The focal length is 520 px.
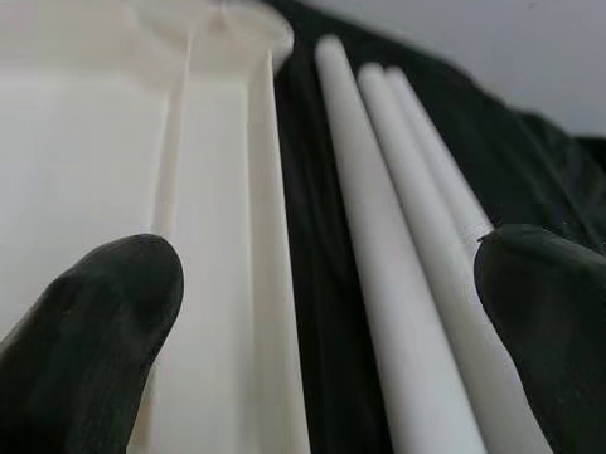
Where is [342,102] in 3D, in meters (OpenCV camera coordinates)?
(0.026, -0.083, 0.340)

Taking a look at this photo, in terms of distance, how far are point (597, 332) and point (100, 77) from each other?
0.742ft

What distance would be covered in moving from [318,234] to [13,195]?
140 mm

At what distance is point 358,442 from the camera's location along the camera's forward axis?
19.2 cm

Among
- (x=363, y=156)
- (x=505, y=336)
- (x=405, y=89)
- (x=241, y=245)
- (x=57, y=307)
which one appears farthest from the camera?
(x=405, y=89)

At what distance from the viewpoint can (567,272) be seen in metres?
0.077

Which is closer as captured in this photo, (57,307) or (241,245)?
(57,307)

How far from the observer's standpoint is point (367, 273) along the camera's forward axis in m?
0.254

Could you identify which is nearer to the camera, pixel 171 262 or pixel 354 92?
pixel 171 262

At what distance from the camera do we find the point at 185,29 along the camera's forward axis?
0.870ft

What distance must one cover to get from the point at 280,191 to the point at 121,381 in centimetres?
16.5

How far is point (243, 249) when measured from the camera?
208 millimetres

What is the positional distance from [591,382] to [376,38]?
1.530 feet

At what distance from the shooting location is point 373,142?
319mm

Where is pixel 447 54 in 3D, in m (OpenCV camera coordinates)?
(0.147, -0.175, 0.518)

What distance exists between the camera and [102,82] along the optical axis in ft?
0.762

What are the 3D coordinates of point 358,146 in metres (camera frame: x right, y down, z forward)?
(0.034, -0.049, 0.311)

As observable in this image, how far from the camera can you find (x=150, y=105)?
0.793ft

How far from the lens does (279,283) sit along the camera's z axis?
0.649 feet

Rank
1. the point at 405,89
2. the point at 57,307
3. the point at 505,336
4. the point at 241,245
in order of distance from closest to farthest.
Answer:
the point at 57,307 < the point at 505,336 < the point at 241,245 < the point at 405,89

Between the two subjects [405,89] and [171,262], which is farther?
[405,89]

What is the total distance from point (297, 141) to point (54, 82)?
13.8 cm

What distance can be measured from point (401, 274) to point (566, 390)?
17.5 cm
